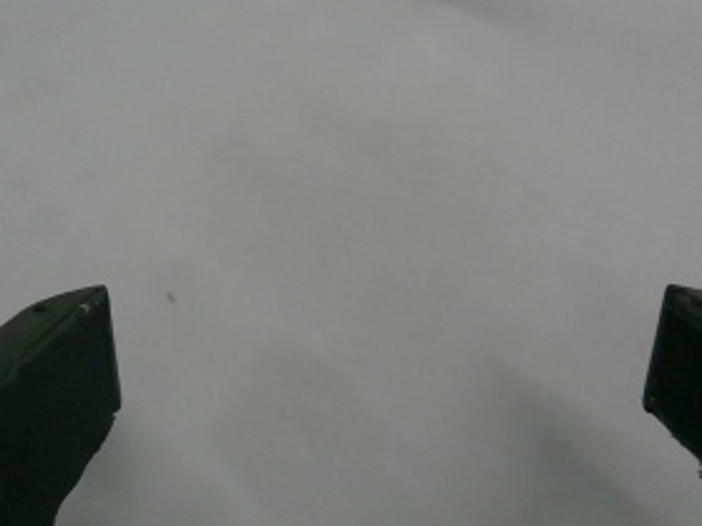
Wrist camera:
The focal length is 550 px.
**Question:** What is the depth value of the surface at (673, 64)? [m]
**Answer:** ~0.173 m

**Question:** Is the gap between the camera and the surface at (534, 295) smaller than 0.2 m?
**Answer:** yes

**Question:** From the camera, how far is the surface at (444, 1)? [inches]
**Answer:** ~7.3 in

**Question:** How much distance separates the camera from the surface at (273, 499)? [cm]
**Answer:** ~10.9 cm

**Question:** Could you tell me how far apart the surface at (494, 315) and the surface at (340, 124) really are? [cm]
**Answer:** ~6.9 cm

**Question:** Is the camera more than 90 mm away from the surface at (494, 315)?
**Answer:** yes

